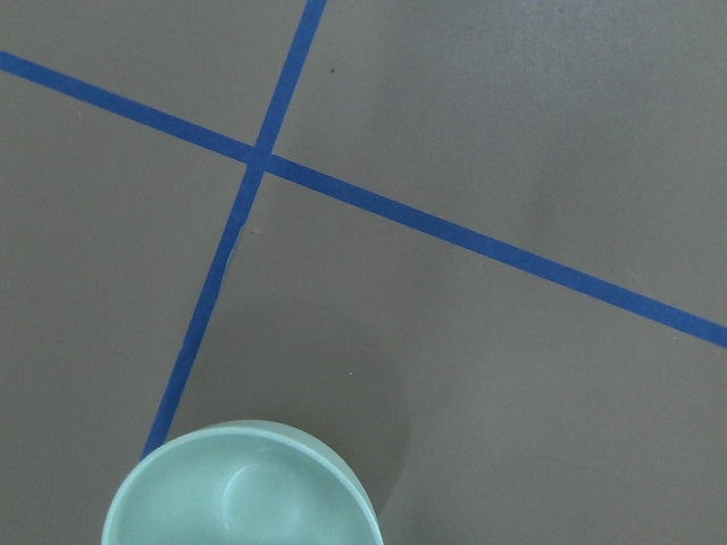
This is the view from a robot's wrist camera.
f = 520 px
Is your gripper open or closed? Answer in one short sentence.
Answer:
I can't tell, because no gripper fingers are clearly visible in this view.
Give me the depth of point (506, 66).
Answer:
266 millimetres
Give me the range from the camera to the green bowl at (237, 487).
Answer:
282 millimetres
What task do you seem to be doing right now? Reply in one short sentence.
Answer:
I can't tell what the task is from this view.
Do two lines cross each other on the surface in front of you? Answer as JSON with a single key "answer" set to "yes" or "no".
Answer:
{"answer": "yes"}
